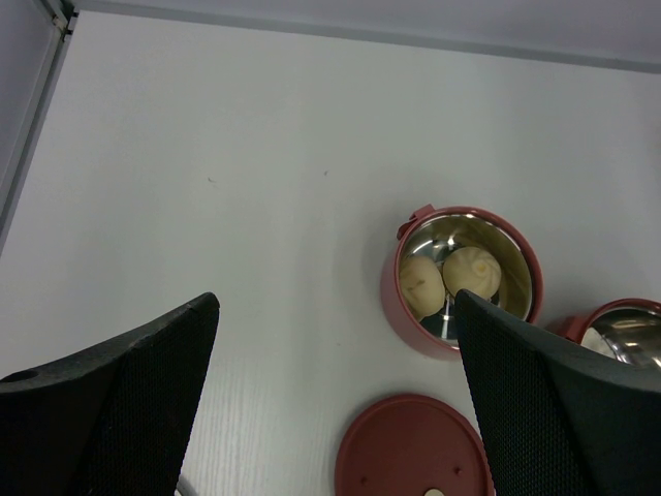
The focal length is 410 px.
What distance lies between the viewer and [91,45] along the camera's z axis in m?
0.503

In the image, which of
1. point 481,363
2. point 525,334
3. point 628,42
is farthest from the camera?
point 628,42

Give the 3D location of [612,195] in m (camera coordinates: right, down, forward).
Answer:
(0.344, -0.066, 0.497)

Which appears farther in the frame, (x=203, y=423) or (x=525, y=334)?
(x=203, y=423)

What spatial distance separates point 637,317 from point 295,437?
33.6cm

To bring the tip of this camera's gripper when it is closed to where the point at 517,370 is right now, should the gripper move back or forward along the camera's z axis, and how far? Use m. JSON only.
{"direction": "back", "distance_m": 0.054}

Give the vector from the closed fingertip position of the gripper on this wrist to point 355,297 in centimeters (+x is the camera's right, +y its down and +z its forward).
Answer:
(2.2, 3.2, 27.6)

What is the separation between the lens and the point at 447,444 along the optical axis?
14.94 inches

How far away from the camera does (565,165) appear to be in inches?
19.90

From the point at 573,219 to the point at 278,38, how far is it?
1.436ft

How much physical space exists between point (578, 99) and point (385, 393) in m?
0.469

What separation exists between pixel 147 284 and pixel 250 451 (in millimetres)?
191

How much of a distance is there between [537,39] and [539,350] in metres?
0.624

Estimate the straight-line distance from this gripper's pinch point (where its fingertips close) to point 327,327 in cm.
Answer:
27.0

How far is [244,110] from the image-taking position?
1.603 ft

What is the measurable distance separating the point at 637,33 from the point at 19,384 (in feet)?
2.452

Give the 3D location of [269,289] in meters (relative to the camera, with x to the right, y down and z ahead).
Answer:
(-0.069, 0.042, 0.419)

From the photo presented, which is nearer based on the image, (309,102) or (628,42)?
(309,102)

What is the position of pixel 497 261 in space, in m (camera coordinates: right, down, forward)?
(0.166, 0.013, 0.415)

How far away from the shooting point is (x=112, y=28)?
51.4 centimetres

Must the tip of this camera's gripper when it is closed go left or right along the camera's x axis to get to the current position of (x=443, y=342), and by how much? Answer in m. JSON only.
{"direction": "right", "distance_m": 0.096}

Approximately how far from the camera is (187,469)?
0.358 m

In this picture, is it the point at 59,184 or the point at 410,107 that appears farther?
the point at 410,107

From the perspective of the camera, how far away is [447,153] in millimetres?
495

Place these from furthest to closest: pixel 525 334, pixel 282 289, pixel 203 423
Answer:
pixel 282 289 → pixel 203 423 → pixel 525 334

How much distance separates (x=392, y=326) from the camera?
0.413 meters

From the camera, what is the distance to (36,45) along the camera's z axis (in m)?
0.514
